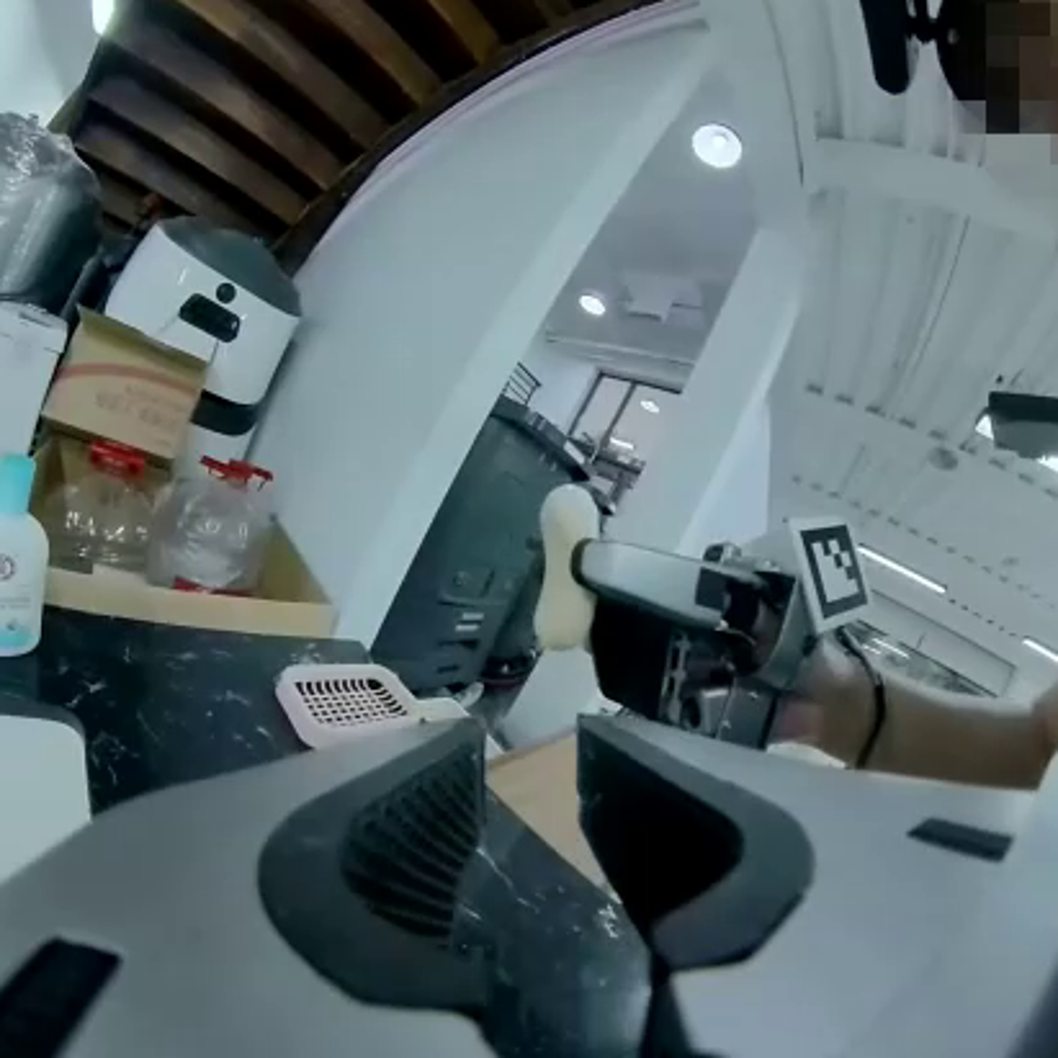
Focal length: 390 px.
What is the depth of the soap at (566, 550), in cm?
20.6
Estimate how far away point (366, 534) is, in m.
0.67
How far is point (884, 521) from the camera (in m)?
3.34
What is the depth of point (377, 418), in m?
0.75
